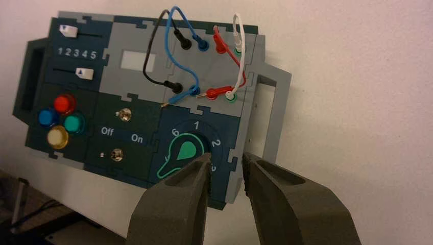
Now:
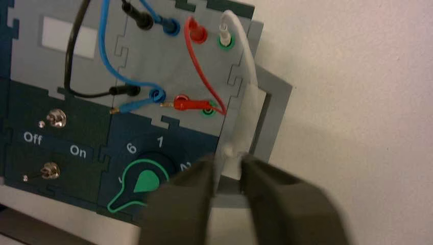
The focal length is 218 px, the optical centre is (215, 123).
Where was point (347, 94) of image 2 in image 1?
[349, 91]
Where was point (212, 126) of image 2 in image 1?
[235, 109]
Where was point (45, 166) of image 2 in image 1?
[114, 150]
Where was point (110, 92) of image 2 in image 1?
[164, 83]
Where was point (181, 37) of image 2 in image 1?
[210, 50]
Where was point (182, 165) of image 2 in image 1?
[213, 142]
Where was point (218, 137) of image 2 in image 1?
[239, 118]
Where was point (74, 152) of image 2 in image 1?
[134, 139]
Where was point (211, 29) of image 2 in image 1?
[229, 43]
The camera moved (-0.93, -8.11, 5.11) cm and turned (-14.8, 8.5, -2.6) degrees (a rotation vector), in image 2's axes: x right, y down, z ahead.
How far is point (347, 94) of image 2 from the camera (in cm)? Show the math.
Match in image 1: (349, 91)
Lens distortion: small
With the camera's turn undone = (349, 91) rotated by (14.8, -8.5, 2.6) degrees = (318, 40)
Parallax in y = 40 - 94 = -54 px
Pixels from centre = 40 - 123 = -83 px
Depth = (focal length · move down - pixels from centre · move ahead) / parallax = (218 · (-8.11) - (-83) · 5.11) / (-54) = (-1767.98 - (-424.13)) / (-54) = -1343.85 / (-54) = 24.9 cm
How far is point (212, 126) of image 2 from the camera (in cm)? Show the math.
Match in image 1: (235, 109)
Lens distortion: small
With the camera's turn undone = (235, 109) rotated by (14.8, -8.5, 2.6) degrees = (205, 50)
Parallax in y = 50 - 126 = -76 px
Pixels from centre = 50 - 123 = -73 px
Depth = (focal length · move down - pixels from centre · move ahead) / parallax = (218 · (-8.11) - (-73) · 5.11) / (-76) = (-1767.98 - (-373.03)) / (-76) = -1394.95 / (-76) = 18.4 cm
